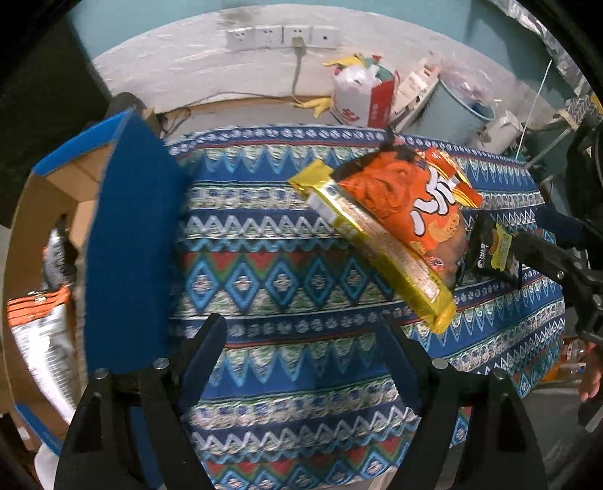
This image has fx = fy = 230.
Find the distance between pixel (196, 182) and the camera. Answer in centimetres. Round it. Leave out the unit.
21

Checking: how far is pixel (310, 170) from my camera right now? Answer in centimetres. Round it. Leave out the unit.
23

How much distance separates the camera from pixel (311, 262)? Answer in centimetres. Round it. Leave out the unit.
22

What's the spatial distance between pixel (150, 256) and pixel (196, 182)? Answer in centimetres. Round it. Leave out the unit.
10

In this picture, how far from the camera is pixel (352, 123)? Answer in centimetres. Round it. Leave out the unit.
63

